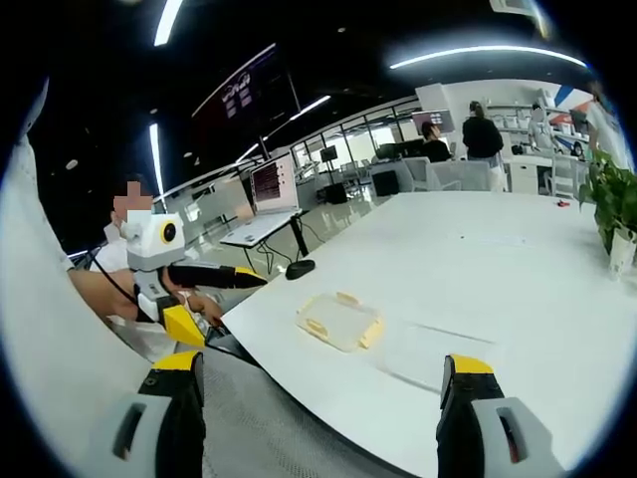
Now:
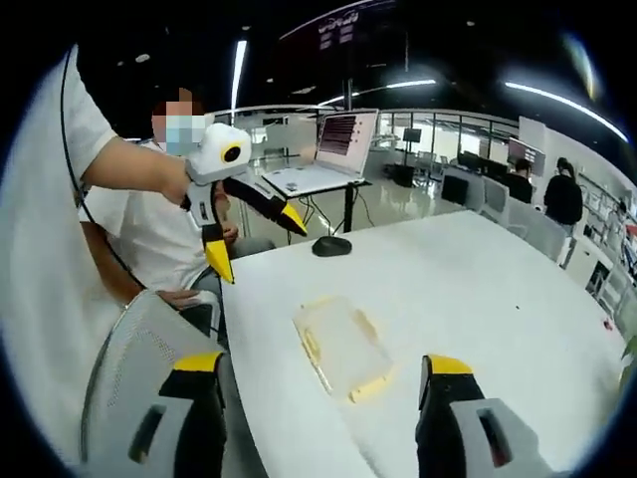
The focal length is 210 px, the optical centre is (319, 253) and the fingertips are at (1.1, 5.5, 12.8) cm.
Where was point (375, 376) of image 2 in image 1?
[369, 323]
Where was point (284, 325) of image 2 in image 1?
[291, 329]
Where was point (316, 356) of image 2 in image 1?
[324, 333]
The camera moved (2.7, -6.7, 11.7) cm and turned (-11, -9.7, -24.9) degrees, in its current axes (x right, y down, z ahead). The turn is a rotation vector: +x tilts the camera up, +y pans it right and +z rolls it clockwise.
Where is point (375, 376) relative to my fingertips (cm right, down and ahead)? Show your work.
Same point in image 1: (369, 323)
Lens distortion: too large to triangulate
Depth by eye ≈ 25.5 cm
Right of the camera ≈ 7.9 cm
Down from the camera ≈ 17.5 cm
Offset = (right, down, depth) − fingertips = (7.9, 17.5, 25.5) − (1.1, 5.5, 12.8) = (6.8, 12.0, 12.7) cm
Would the fingertips close on that exact spot? no
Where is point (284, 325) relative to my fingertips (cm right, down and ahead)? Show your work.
Same point in image 1: (291, 329)
Lens distortion: small
Without the rotation = (291, 329) rotated by (11, 9.7, 24.9) degrees = (307, 276)
Disparity in y = 276 − 325 = -49 px
Pixels from centre = 276 − 253 = 23 px
Depth = (focal length × move down − pixels from centre × move ahead) / disparity = (210 × (-6.7) − 23 × 11.7) / (-49) = (-1407 − 269.1) / (-49) = -1676.1 / (-49) = 34.2 cm
Right of the camera ≈ -6.1 cm
Down from the camera ≈ 12.3 cm
Offset = (right, down, depth) − fingertips = (-6.1, 12.3, 34.2) − (1.1, 5.5, 12.8) = (-7.2, 6.8, 21.4) cm
Would the fingertips close on that exact spot? no
